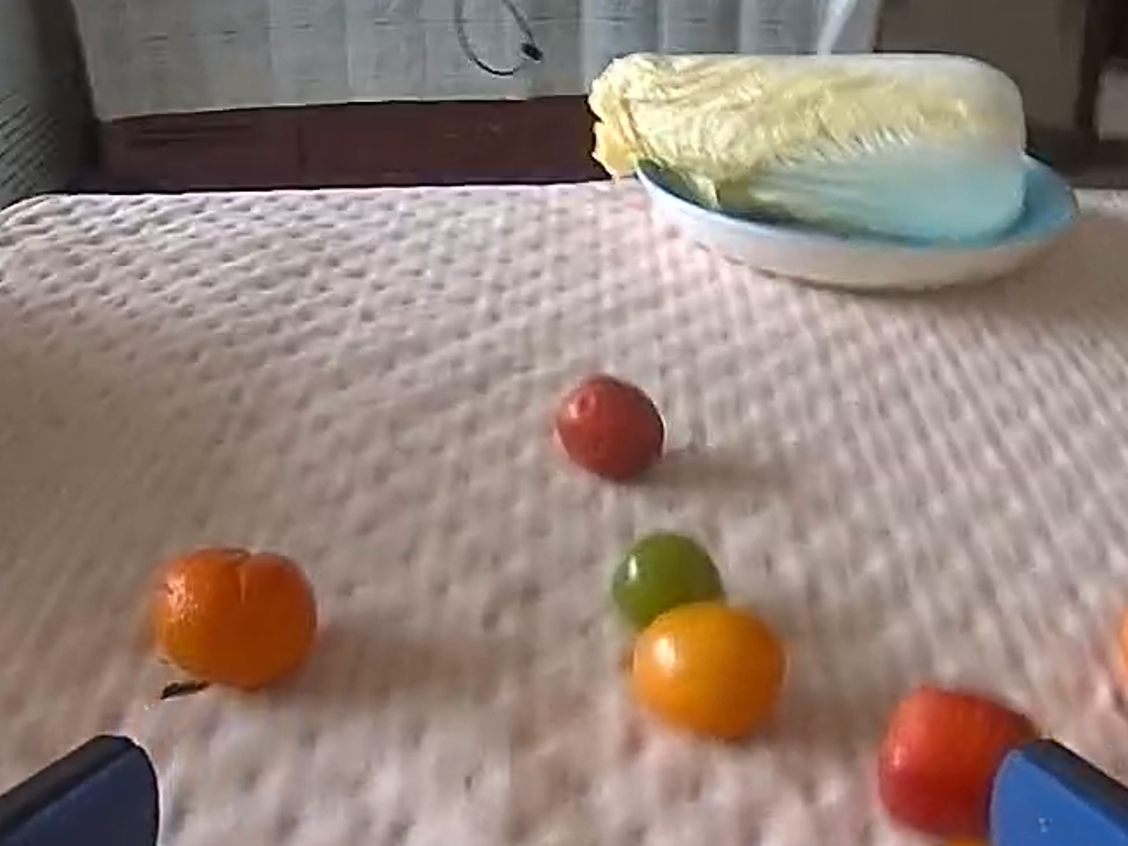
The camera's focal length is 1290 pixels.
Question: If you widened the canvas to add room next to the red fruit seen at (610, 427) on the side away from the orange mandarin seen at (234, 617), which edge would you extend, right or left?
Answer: right

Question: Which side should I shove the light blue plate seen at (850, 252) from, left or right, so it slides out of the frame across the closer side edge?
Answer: left

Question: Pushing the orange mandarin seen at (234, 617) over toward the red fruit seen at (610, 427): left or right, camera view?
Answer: right

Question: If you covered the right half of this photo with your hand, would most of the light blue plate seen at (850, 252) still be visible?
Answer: no

